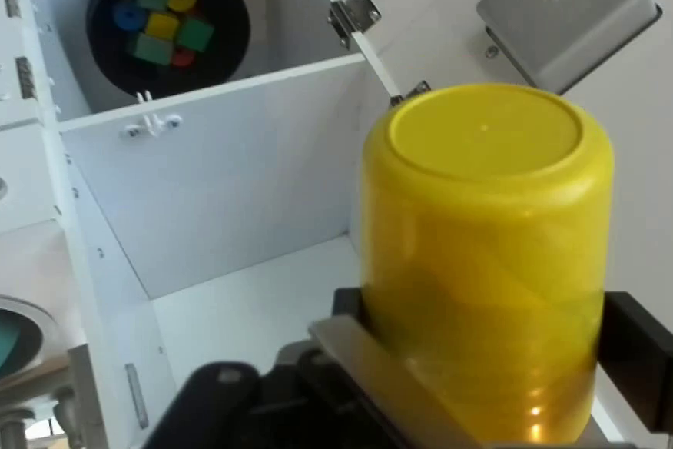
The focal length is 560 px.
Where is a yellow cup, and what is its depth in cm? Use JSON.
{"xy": [489, 161], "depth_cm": 11.7}
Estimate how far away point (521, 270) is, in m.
0.115
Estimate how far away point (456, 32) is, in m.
0.436
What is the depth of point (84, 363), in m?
0.345
